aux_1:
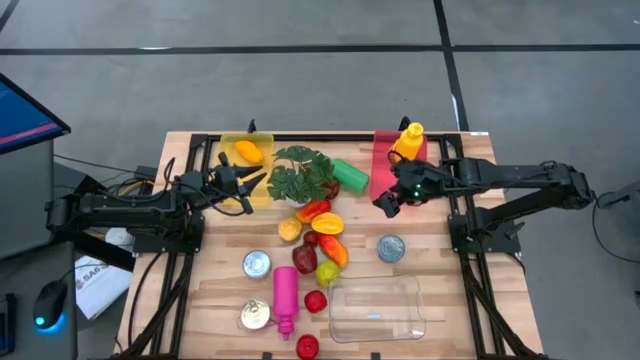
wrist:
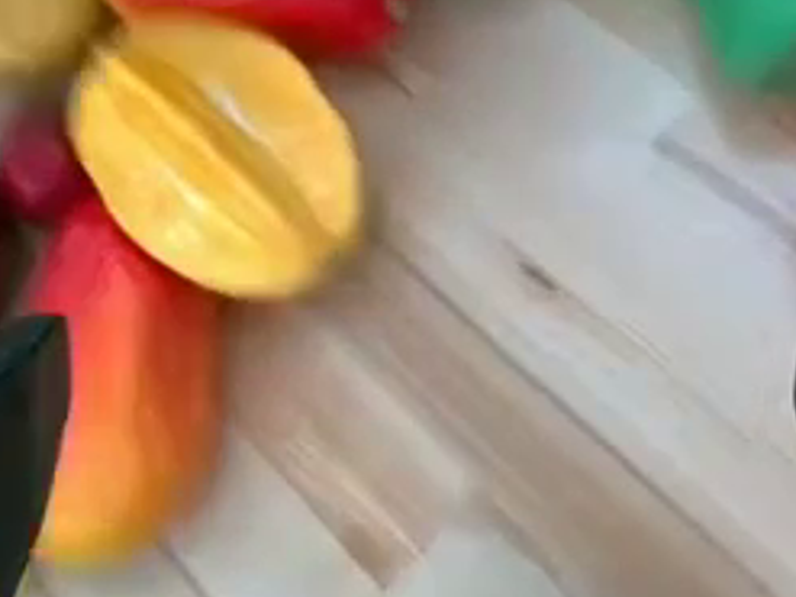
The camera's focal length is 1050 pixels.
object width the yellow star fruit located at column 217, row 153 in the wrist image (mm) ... 102
